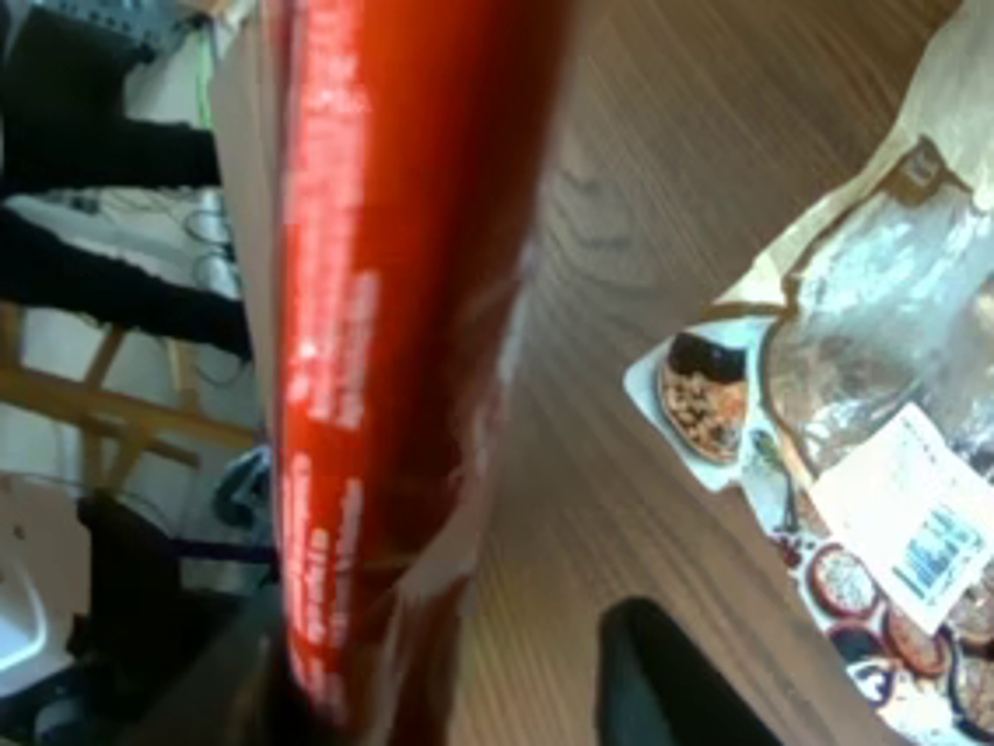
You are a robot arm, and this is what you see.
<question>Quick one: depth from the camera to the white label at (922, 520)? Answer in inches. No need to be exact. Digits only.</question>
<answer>11</answer>
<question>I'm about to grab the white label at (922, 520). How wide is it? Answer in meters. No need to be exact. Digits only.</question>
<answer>0.04</answer>
